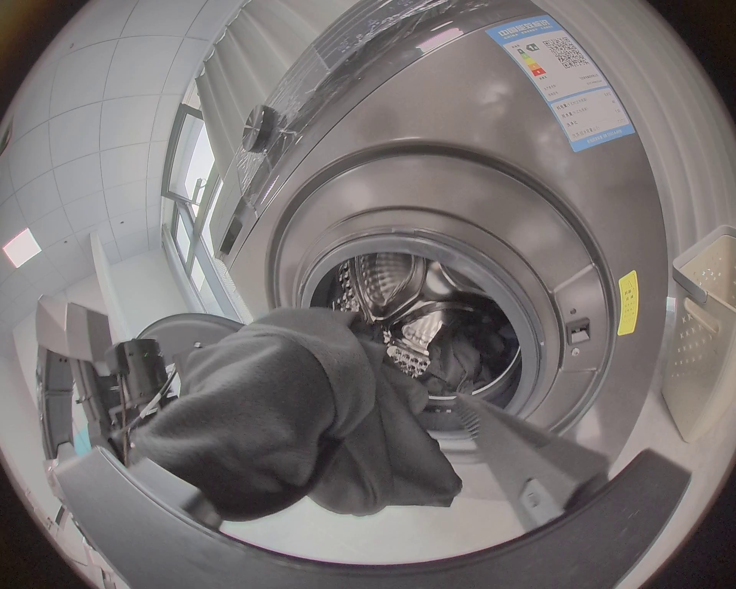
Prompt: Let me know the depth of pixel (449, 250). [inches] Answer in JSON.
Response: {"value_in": 5.9}

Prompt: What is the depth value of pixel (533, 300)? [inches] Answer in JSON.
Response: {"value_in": 5.2}

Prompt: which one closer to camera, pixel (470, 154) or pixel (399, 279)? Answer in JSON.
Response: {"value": "pixel (470, 154)"}

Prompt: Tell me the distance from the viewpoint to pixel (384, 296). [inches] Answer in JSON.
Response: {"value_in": 22.2}

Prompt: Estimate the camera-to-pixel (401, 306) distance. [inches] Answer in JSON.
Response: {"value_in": 21.5}

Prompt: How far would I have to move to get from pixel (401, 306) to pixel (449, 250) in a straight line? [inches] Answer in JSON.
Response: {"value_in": 15.9}

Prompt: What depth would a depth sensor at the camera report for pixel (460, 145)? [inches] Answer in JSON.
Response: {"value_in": 4.3}

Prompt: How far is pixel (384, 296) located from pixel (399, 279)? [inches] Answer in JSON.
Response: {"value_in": 3.0}

